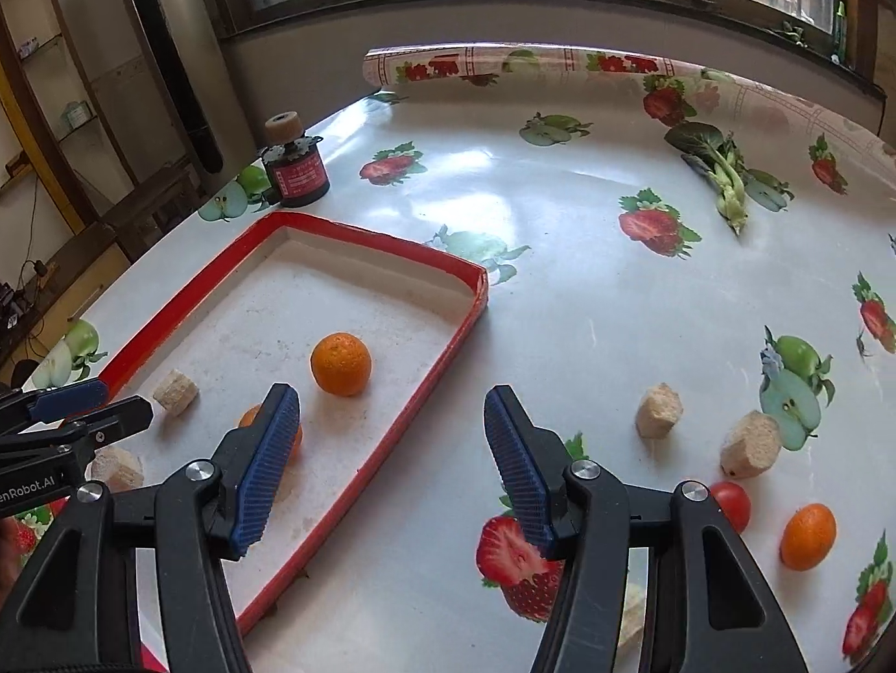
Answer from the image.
Is the width of the orange at (x=340, y=362) above 2 inches? Yes or no?
=> no
depth of the orange at (x=340, y=362)
I need it in inches. Spell it out.
=> eight inches
